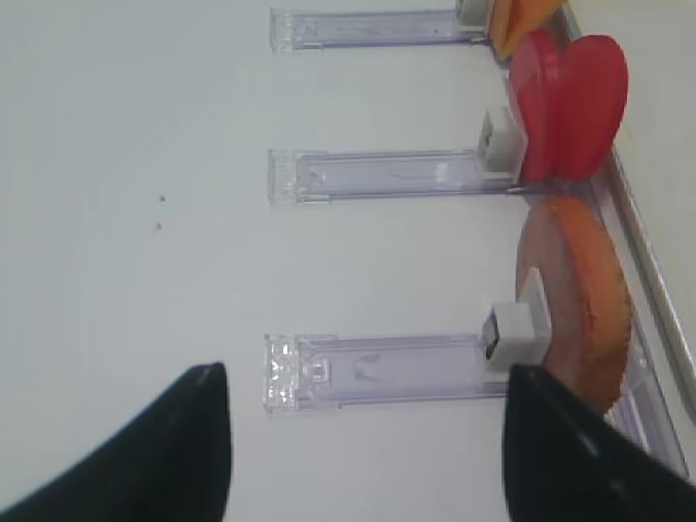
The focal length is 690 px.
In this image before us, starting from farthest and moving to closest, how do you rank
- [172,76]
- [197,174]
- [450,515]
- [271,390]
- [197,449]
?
[172,76] > [197,174] > [271,390] > [450,515] > [197,449]

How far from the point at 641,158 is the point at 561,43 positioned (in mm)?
97

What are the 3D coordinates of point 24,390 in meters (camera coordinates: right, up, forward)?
(-0.155, -0.062, 0.341)

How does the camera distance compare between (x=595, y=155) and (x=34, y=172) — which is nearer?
(x=595, y=155)

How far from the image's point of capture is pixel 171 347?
352 millimetres

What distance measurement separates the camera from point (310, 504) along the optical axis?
310 millimetres

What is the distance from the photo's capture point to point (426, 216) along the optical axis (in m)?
0.40

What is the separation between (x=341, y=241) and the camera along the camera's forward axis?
1.270 feet

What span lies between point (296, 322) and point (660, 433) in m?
0.18

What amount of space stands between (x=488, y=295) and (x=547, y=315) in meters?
0.08

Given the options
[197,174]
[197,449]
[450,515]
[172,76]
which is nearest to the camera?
[197,449]

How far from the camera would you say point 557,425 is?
9.4 cm

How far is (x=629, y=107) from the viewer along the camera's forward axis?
0.44 metres

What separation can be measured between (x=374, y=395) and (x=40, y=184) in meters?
0.23

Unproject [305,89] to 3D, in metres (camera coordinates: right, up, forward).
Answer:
(-0.029, 0.114, 0.455)

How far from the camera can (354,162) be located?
0.42 meters

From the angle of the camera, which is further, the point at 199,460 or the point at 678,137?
the point at 678,137

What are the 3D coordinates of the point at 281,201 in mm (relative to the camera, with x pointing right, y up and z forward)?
(-39, 35, 403)

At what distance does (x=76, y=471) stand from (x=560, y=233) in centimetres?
22.5

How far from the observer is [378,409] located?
0.33 meters

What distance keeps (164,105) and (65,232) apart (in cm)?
10.8

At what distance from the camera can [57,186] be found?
0.41m
